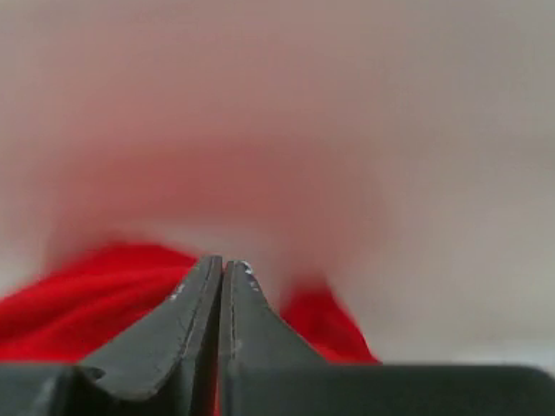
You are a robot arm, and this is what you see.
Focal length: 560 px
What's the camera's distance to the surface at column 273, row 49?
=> about 18.8 inches
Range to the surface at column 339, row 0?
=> about 17.5 inches
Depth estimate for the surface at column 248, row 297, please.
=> about 4.4 inches
